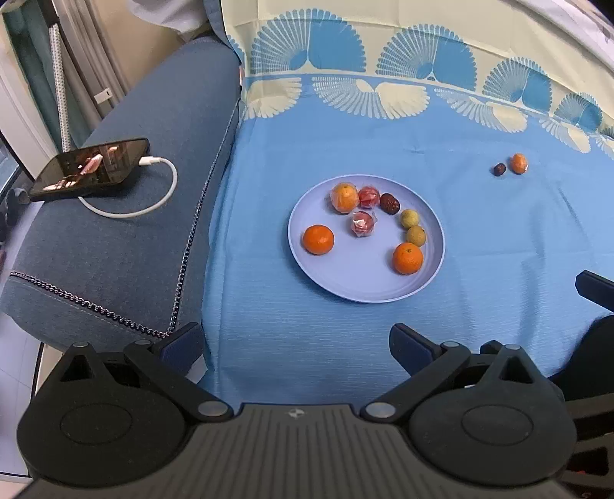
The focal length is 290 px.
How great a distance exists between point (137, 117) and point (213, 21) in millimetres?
385

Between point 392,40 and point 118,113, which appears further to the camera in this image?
point 392,40

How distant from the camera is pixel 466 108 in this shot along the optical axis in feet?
1.74

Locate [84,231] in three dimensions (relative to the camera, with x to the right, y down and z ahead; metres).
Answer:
(-0.200, -0.023, 0.210)

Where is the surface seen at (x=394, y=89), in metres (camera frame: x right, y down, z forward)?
(0.224, -0.391, 0.562)

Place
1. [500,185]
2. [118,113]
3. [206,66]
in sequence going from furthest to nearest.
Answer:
[206,66] → [500,185] → [118,113]

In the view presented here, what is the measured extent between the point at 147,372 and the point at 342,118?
56.6 cm

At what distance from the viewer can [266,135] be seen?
51.0cm

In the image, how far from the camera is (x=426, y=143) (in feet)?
1.54

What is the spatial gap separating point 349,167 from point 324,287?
0.757 feet

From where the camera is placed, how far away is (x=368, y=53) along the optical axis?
0.53m

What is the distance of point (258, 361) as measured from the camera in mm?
289

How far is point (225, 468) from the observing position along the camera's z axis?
1.61 inches

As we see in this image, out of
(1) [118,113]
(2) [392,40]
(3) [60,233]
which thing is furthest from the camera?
(2) [392,40]

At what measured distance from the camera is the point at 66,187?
0.22 meters

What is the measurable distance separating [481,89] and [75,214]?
87.2 cm

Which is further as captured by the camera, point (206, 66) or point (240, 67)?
point (240, 67)

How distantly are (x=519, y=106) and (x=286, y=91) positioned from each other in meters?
0.66

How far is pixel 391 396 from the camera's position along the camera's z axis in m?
0.07

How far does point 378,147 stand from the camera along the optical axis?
1.543ft

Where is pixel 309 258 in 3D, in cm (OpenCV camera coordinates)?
(1.3, 0.4, 34.8)

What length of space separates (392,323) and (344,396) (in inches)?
3.83
